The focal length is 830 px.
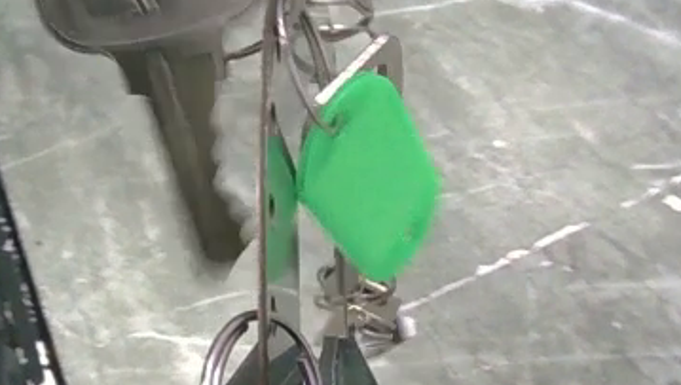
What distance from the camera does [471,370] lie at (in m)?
0.310

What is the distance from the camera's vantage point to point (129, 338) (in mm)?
330

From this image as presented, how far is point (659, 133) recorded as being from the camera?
0.354 m

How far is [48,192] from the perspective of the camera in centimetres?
36.8

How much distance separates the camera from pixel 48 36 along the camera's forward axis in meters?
0.414

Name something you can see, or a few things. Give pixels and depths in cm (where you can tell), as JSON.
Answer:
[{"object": "green tag", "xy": [368, 173], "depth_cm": 12.0}, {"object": "keyring", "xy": [268, 211]}]

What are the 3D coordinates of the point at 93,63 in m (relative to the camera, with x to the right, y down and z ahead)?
(-0.119, -0.062, 0.403)

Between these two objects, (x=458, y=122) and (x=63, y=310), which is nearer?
(x=63, y=310)

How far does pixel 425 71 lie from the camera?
0.381m

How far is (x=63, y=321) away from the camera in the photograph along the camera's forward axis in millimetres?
336

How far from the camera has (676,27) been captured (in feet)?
1.252

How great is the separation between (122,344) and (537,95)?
208 mm

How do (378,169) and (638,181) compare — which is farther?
(638,181)

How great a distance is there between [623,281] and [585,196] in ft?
0.132

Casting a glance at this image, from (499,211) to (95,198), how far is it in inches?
6.92

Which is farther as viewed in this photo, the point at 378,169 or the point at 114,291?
the point at 114,291

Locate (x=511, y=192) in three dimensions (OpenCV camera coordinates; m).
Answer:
(0.072, 0.000, 0.347)

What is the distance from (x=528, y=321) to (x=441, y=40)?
0.143 meters
